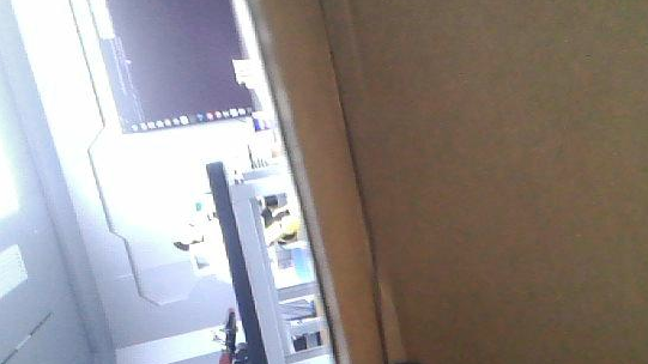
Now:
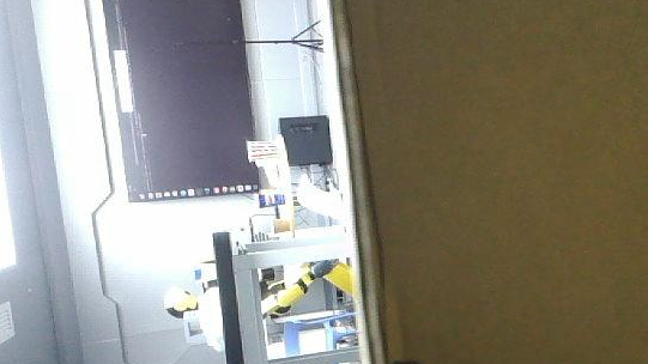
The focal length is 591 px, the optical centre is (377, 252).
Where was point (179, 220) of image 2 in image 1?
[175, 151]
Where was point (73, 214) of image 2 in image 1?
[67, 152]
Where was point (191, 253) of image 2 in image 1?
[189, 184]
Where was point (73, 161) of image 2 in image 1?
[59, 95]
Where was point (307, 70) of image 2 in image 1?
out of view
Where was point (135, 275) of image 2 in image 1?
[139, 210]
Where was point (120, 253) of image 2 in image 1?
[120, 188]
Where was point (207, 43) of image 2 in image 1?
out of view
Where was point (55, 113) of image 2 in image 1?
[34, 45]
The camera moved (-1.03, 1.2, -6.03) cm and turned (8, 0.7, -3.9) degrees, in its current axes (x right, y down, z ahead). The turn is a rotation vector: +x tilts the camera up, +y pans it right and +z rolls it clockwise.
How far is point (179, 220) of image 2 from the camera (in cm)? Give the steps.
Match in image 1: (175, 151)
Lens distortion: small
With the camera's turn undone = (175, 151) rotated by (-8, -0.7, 3.9) degrees = (175, 221)
Disparity in x = 175 - 179 = -4 px, too small to triangulate
Depth ≈ 441.4 cm
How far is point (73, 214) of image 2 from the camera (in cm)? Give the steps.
Match in image 1: (67, 152)
Lens distortion: small
With the camera's turn undone = (67, 152) rotated by (-8, -0.7, 3.9) degrees = (68, 214)
Disparity in x = 68 - 73 = -5 px, too small to triangulate
Depth ≈ 431.0 cm
